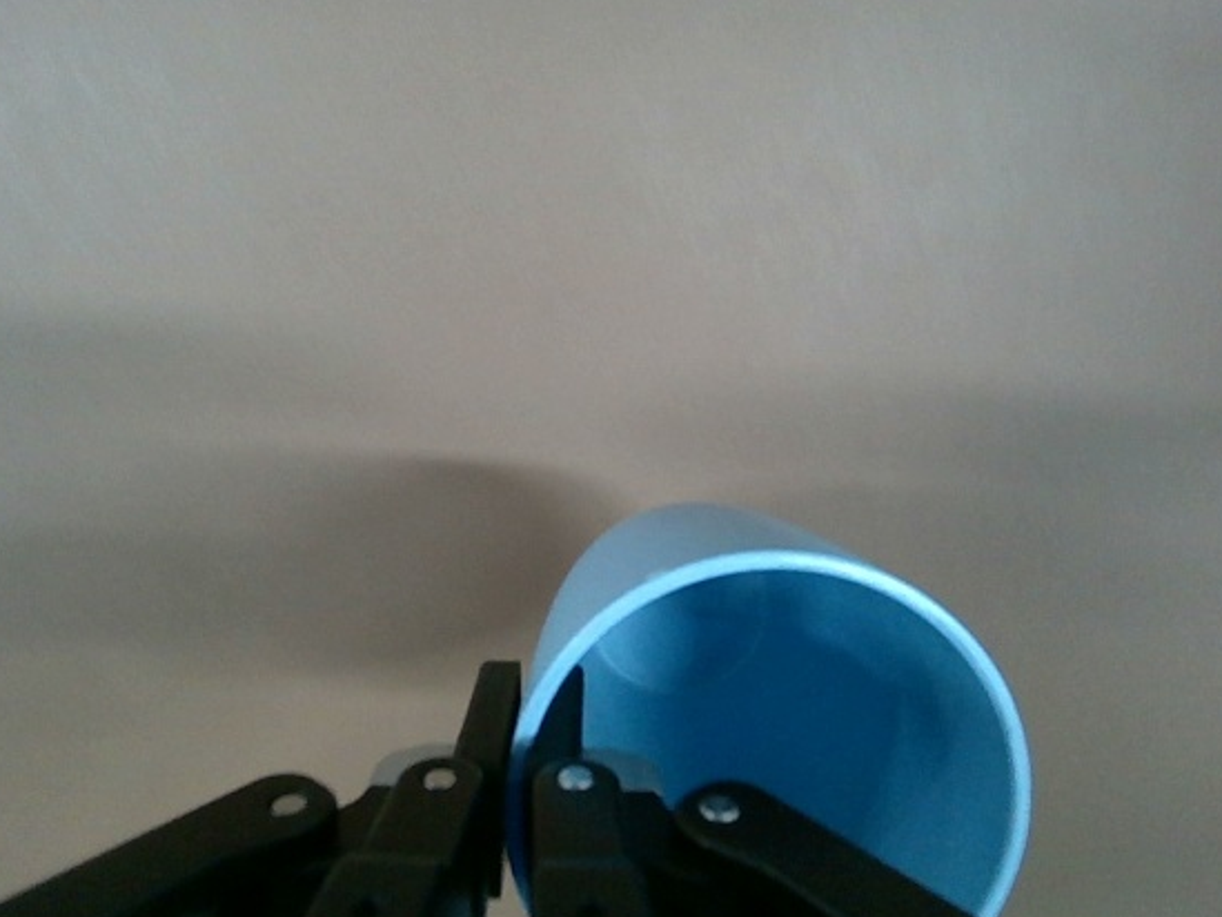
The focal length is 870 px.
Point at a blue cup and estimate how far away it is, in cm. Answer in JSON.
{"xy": [746, 655], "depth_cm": 22.6}
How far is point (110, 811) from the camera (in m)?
0.289
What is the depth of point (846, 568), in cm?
12.8
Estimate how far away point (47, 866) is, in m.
0.291
